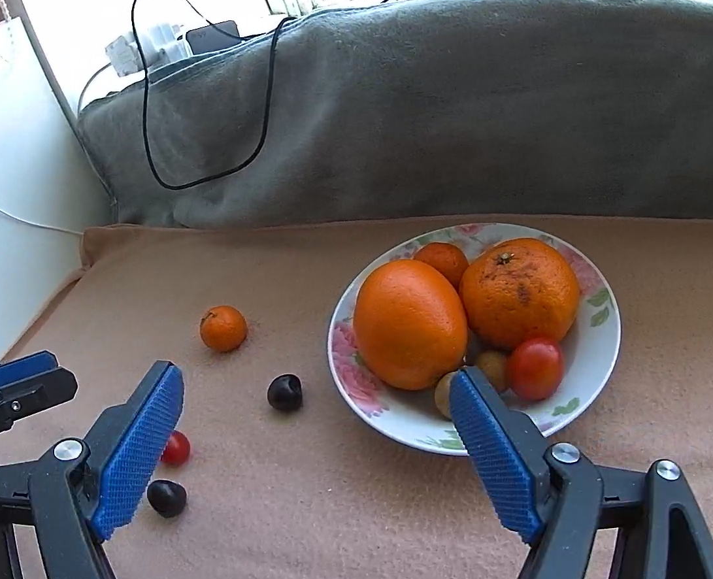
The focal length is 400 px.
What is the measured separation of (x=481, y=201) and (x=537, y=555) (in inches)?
11.58

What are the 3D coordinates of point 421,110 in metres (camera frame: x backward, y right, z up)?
(-0.264, 0.048, 0.126)

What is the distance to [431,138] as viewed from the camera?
0.914ft

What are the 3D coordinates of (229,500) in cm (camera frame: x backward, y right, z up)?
(-20.7, -7.1, -12.7)

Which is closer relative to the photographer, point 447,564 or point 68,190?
point 447,564

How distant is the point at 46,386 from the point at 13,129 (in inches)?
16.55

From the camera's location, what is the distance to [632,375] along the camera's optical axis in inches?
7.76

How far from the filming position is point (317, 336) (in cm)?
29.4

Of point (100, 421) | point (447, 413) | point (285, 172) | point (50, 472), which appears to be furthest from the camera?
point (285, 172)

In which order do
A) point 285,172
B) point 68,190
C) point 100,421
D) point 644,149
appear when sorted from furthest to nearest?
1. point 68,190
2. point 285,172
3. point 644,149
4. point 100,421

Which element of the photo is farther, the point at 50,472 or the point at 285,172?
the point at 285,172

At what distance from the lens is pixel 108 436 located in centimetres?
7.4

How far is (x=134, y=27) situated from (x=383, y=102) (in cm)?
29.2

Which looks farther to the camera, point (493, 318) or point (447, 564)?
point (493, 318)

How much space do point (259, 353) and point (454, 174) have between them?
203 millimetres

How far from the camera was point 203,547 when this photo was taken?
0.600 ft

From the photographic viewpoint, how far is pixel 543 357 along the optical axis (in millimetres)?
184

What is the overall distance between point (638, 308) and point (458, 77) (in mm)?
199

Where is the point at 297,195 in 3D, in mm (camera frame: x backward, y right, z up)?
(-345, -52, 83)

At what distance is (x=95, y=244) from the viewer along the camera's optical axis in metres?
0.475

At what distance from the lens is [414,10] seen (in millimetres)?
226

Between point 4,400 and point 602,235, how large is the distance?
1.317 feet

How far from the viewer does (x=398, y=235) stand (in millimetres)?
341
